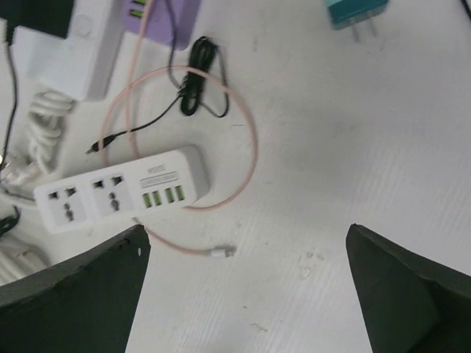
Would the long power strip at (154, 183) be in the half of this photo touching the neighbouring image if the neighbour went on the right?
no

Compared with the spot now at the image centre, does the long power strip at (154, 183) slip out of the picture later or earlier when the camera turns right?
earlier

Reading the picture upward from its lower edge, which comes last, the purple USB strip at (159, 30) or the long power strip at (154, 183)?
the purple USB strip

